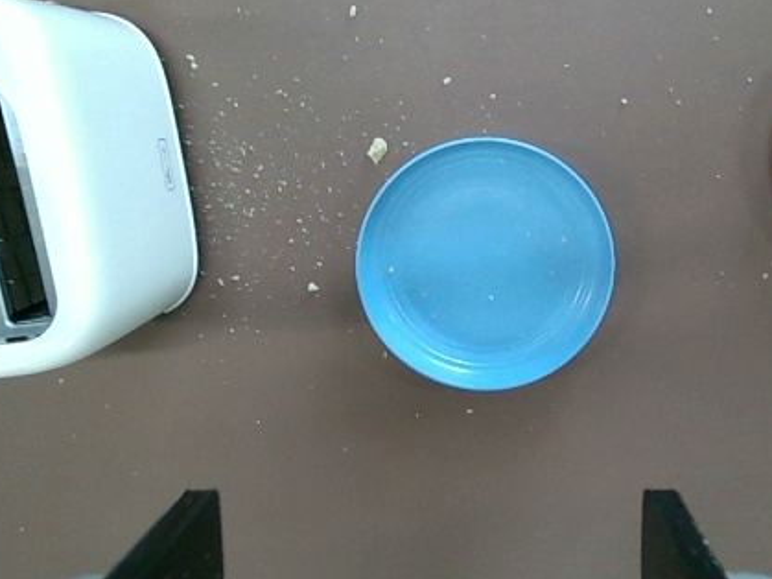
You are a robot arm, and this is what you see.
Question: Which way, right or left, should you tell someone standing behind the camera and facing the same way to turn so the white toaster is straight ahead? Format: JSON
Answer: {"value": "left"}

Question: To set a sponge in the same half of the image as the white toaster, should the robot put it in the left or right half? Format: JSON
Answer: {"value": "left"}

